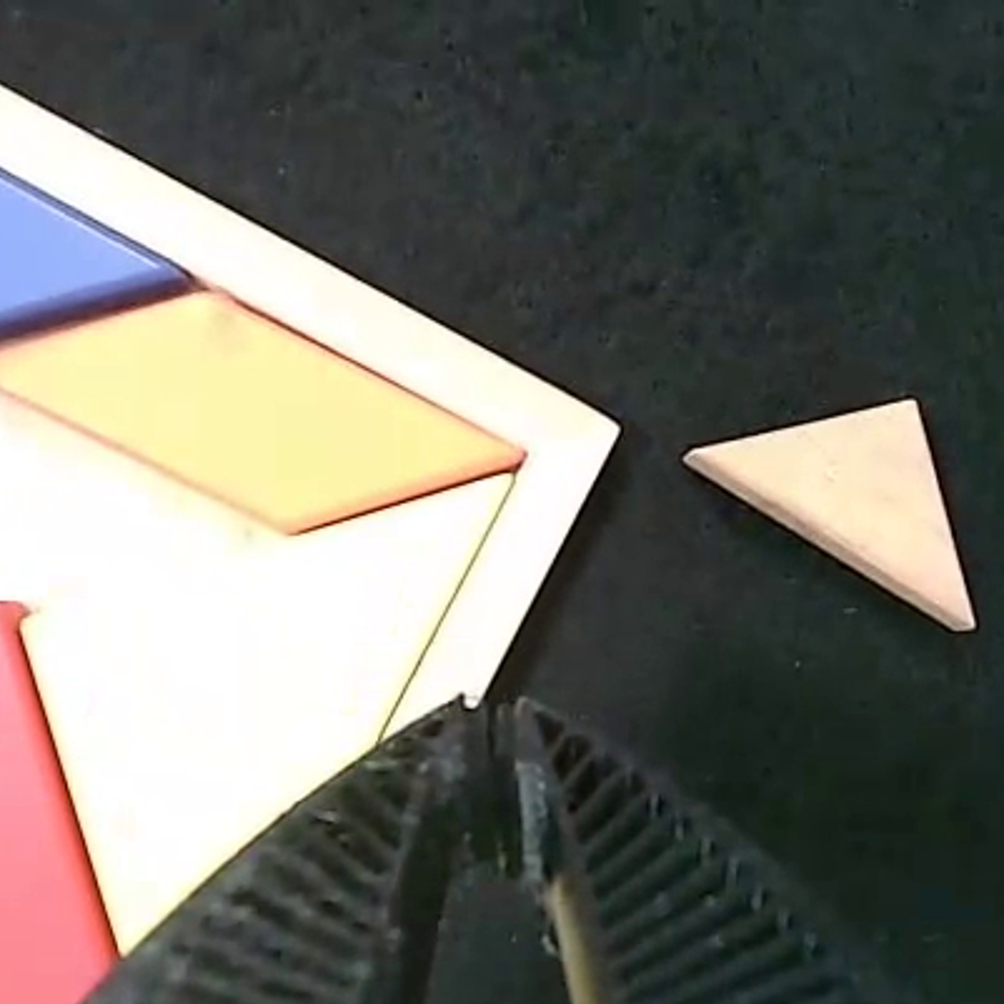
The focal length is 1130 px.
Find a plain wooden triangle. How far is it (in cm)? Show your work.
Location: (850, 502)
Endpoints: (824, 550), (915, 403)
Span in pixels = √((915 − 824)² + (550 − 403)²) = 173 px
Physical span ≈ 2.6 cm
Distance = focal length × physical span / span in pixels = 1130 × 2.6 / 173 = 17.0 cm
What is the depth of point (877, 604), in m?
0.174
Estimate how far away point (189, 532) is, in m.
0.163
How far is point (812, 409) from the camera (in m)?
0.174
